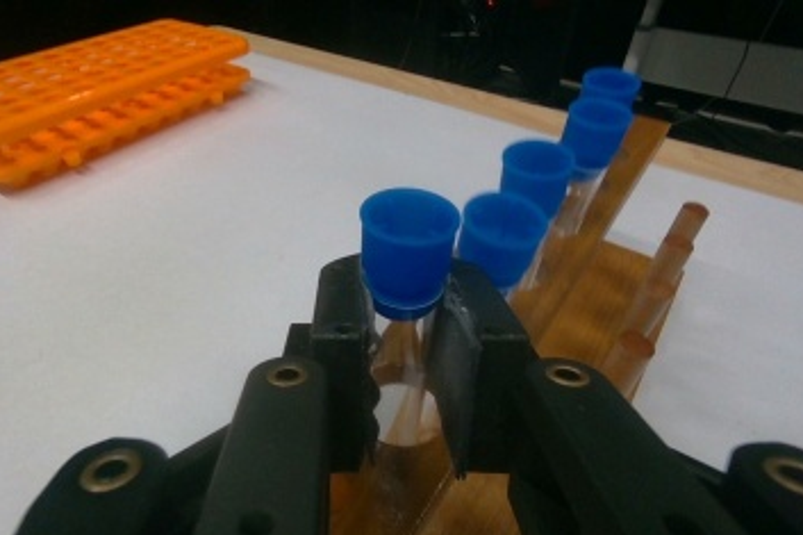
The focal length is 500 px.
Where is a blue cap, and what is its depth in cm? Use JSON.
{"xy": [408, 217], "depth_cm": 8.4}
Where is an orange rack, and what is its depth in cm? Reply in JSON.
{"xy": [19, 117], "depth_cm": 32.5}
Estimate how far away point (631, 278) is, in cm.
24.5
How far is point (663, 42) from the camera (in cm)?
139.2
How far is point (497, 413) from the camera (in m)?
0.078
